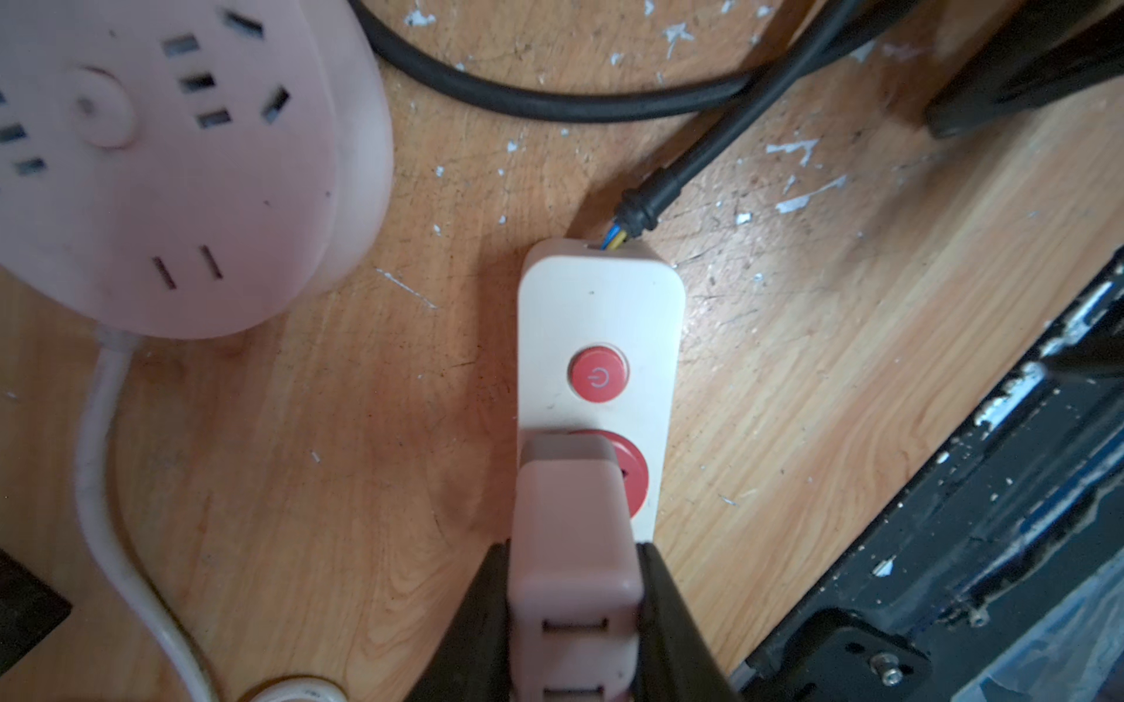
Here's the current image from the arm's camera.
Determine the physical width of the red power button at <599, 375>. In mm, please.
From the image, the width of the red power button at <599, 375> is estimated at 15 millimeters.
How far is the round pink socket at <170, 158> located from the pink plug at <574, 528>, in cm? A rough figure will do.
The distance from the round pink socket at <170, 158> to the pink plug at <574, 528> is 12 centimeters.
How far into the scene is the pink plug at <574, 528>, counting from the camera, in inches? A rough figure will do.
The camera sees the pink plug at <574, 528> at a depth of 3 inches.
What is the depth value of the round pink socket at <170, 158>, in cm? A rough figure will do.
From where the picture was taken, the round pink socket at <170, 158> is about 9 centimeters away.
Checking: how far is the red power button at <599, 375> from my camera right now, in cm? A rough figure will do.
Seen from the camera, the red power button at <599, 375> lies at a depth of 11 centimeters.
